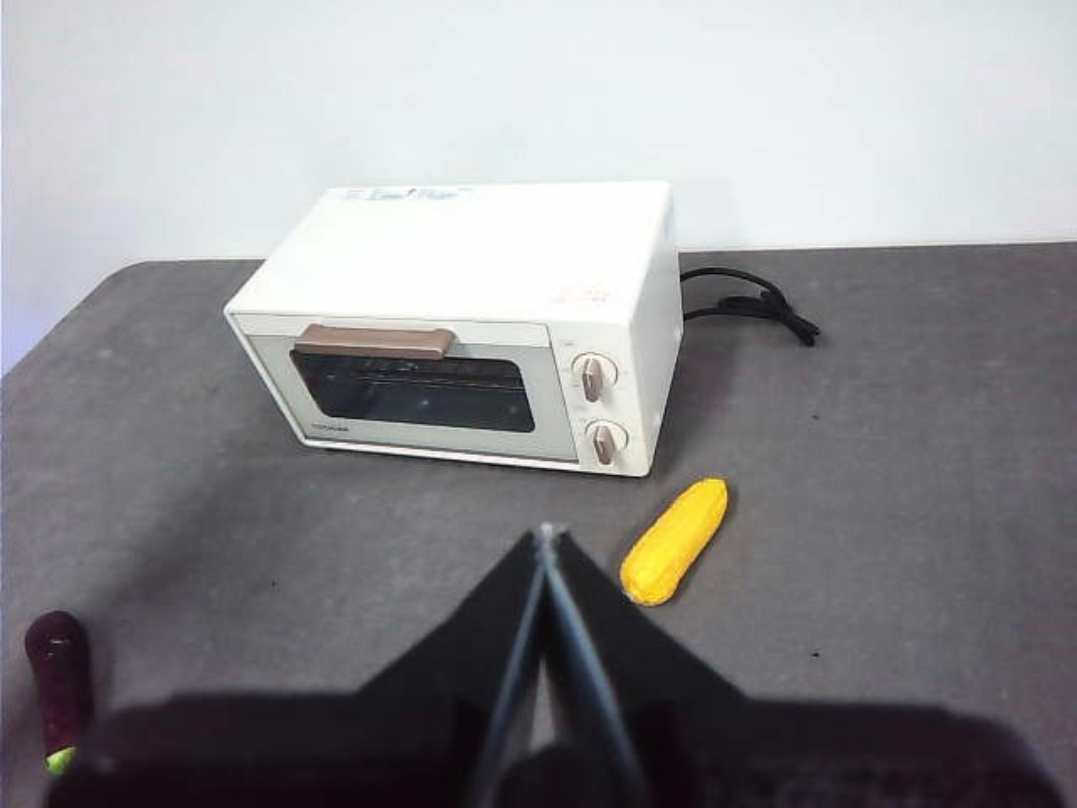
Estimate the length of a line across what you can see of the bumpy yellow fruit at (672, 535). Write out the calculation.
Real size ≈ 4.1 cm
Endpoints: (654, 523), (697, 552)
Size in pixels = √((697 − 654)² + (552 − 523)²) = 52 px
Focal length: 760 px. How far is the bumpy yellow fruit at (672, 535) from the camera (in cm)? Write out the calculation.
Depth = focal length × real size ÷ size in pixels = 760 × 4.1 ÷ 52 = 59.9 cm
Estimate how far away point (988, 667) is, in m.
0.53
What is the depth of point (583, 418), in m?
0.63
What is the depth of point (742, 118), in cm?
82.8
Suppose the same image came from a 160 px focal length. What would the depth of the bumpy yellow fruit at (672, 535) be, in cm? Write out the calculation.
Depth = focal length × real size ÷ size in pixels = 160 × 4.1 ÷ 52 = 12.6 cm
